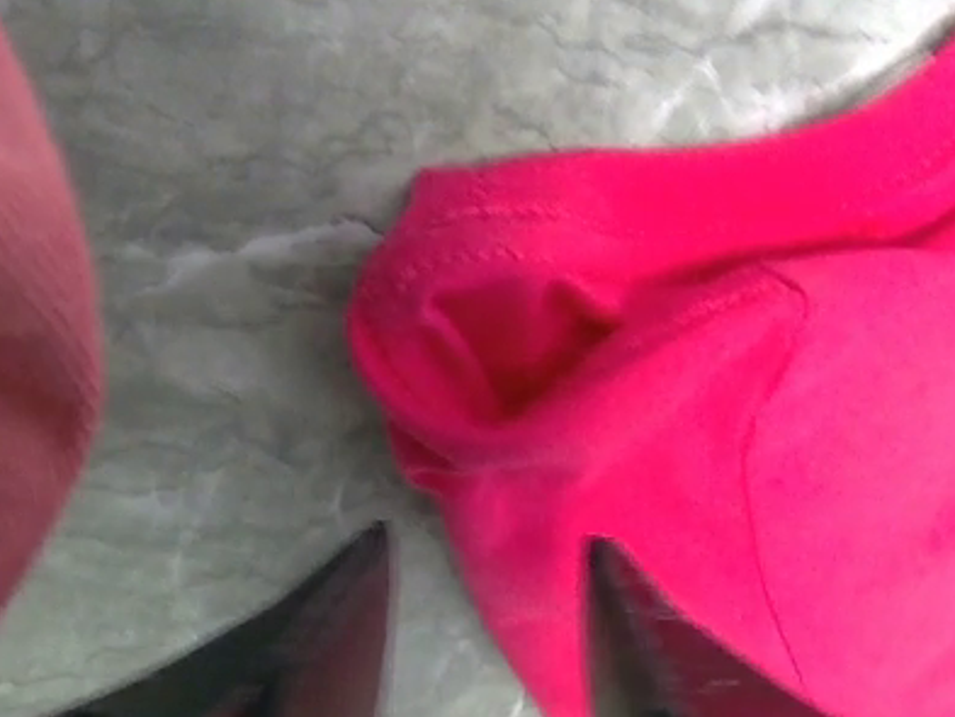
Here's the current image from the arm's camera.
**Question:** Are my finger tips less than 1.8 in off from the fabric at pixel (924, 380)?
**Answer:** no

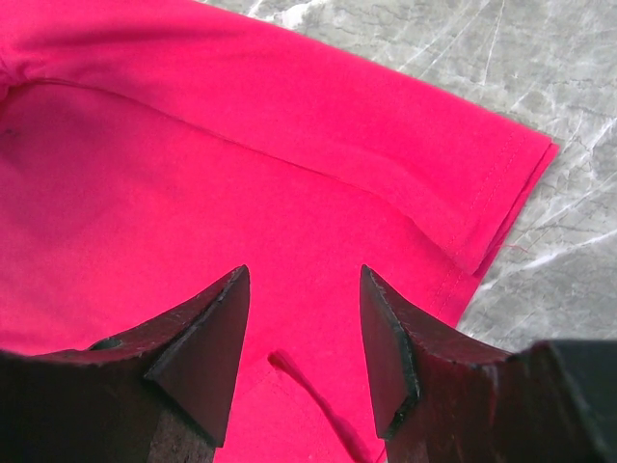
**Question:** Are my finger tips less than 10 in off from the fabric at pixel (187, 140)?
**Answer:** yes

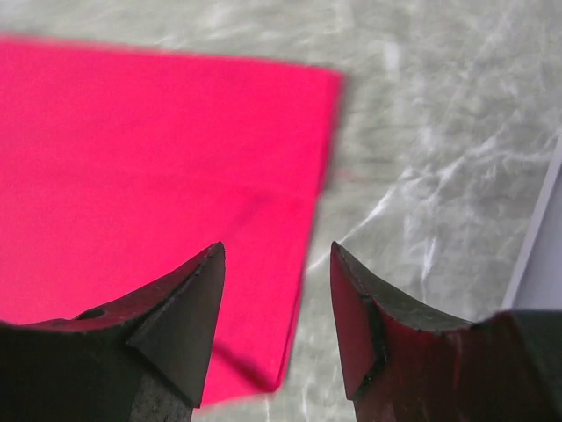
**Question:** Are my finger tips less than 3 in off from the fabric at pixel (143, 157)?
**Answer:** no

